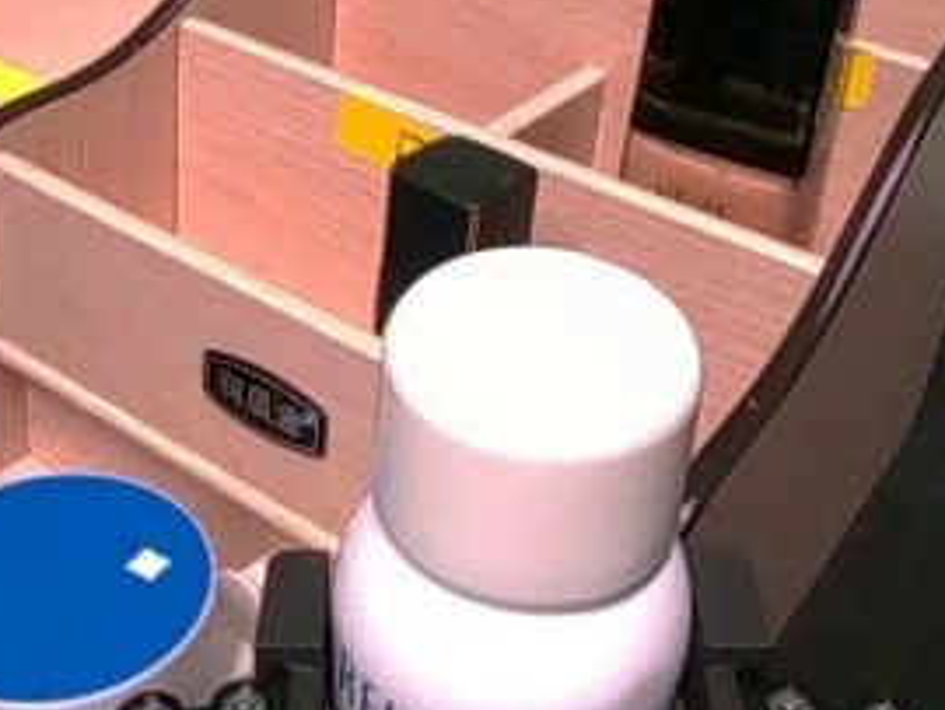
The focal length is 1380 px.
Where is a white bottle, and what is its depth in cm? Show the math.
Location: (509, 613)
Endpoints: (334, 571), (687, 589)
Span in the image = √((687 − 334)² + (589 − 571)²) = 353 px
Actual span ≈ 3.7 cm
Depth = focal length × actual span ÷ span in the image = 1380 × 3.7 ÷ 353 = 14.5 cm
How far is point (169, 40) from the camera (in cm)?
31.8
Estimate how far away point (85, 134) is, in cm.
30.6
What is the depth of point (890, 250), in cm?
25.9
